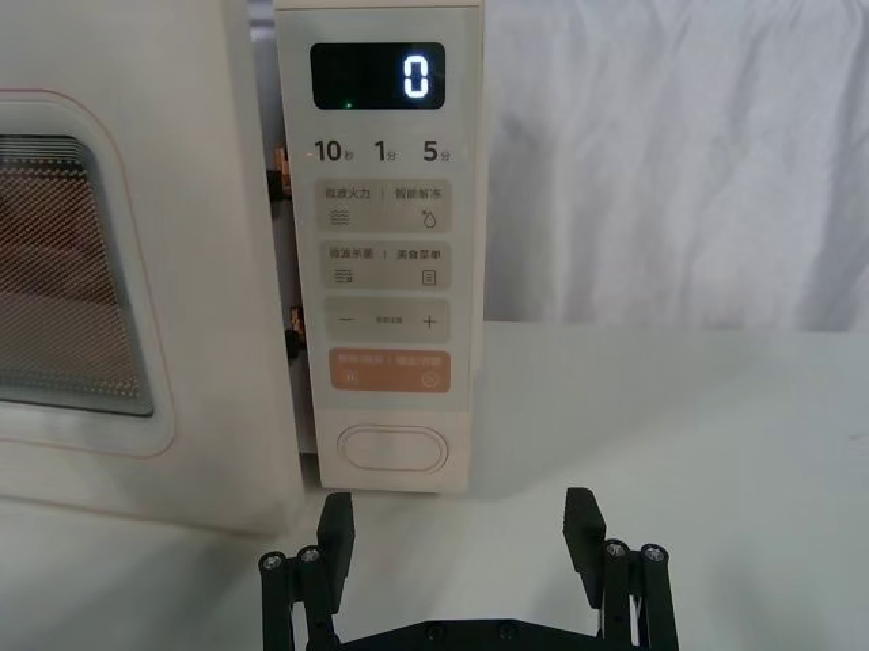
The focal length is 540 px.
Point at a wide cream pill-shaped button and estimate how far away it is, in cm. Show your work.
Pixel: (391, 449)
Opposite edges: (337, 446), (447, 450)
Size in the image = √((447 - 337)² + (450 - 446)²) = 110 px
Real size ≈ 5.7 cm
Distance = focal length × real size / size in the image = 540 × 5.7 / 110 = 28.0 cm
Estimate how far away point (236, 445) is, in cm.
21.3
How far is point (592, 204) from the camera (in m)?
0.568
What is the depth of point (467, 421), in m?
0.268
